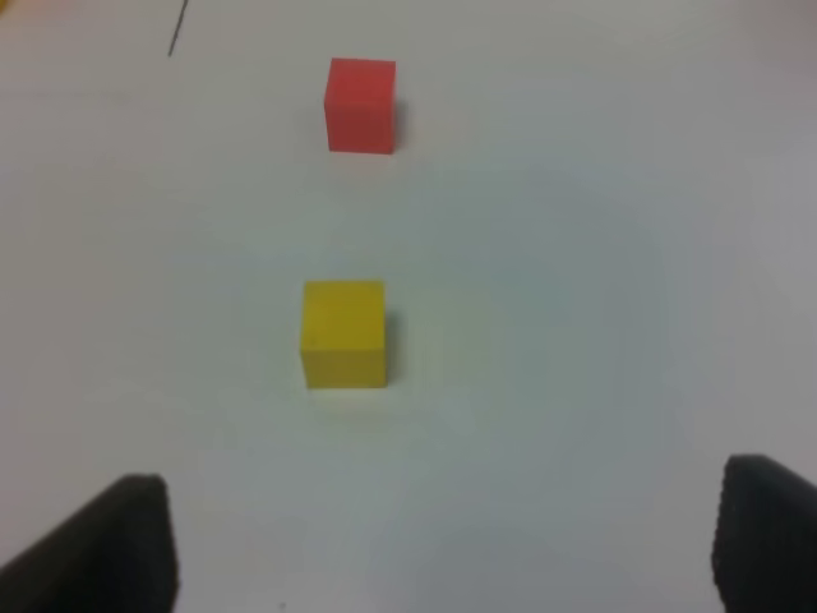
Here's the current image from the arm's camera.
(1) Turn the image a quarter turn counterclockwise. Which of the matte yellow cube seen at (345, 312) or the red block seen at (359, 102) would then be further right?
[A] the red block
[B] the matte yellow cube
Solution: [B]
(2) If a gradient fades the image to black at its top edge, which of the matte yellow cube seen at (345, 312) or the red block seen at (359, 102) would be dimmed more?
[A] the matte yellow cube
[B] the red block
Solution: [B]
